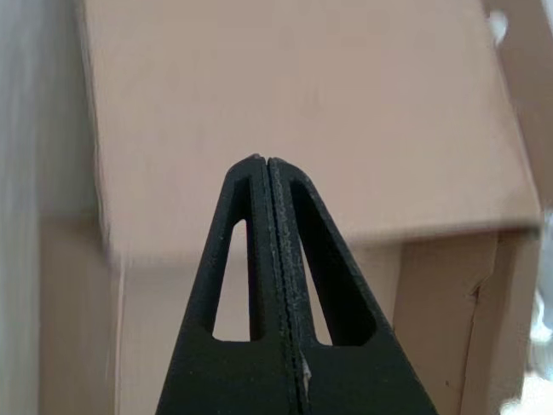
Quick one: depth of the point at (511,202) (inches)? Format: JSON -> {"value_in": 14.0}
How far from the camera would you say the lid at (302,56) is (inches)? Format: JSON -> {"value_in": 11.9}
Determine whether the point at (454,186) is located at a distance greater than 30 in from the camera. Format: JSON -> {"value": false}
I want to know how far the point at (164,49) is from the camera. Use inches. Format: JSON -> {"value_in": 10.2}
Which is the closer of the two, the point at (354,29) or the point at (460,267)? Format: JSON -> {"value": "point at (354,29)"}
